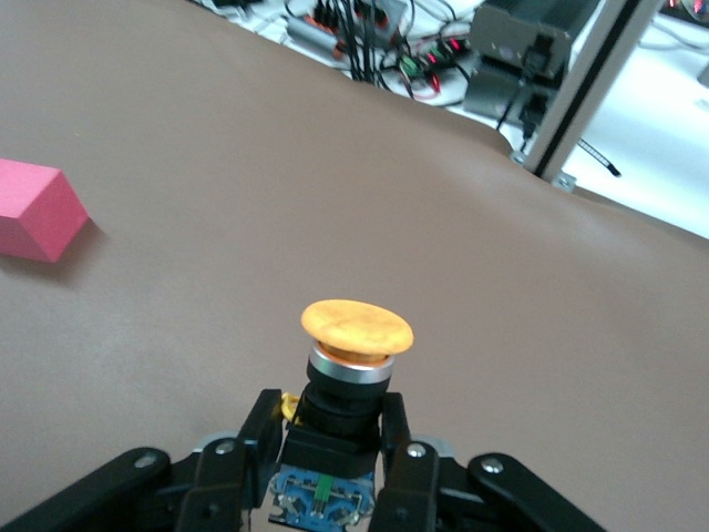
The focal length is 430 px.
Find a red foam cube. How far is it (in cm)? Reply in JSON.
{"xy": [42, 215], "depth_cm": 34.9}
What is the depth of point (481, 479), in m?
0.10
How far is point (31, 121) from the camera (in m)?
0.48
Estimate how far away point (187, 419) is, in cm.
30.7
